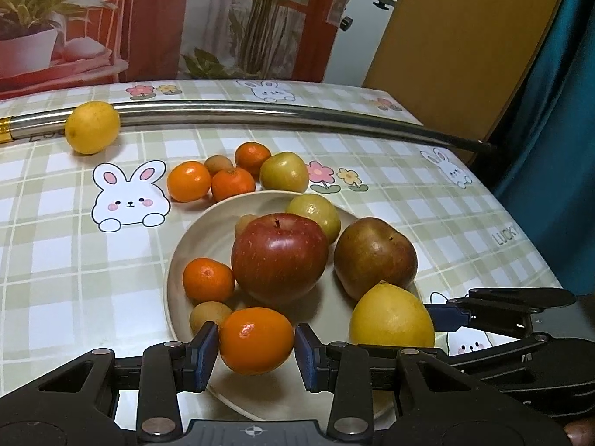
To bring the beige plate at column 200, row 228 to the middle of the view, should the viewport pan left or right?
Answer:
Left.
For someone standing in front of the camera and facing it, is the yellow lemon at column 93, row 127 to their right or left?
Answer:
Right.
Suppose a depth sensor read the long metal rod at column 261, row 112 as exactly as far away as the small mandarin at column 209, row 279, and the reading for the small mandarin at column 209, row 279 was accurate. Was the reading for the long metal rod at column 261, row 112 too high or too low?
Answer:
Too low.
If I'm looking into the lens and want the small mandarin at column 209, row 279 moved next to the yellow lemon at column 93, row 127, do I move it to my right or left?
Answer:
Right.
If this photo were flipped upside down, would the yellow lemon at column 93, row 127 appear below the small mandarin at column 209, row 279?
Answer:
Yes.
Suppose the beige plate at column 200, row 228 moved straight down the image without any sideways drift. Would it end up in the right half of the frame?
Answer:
No.
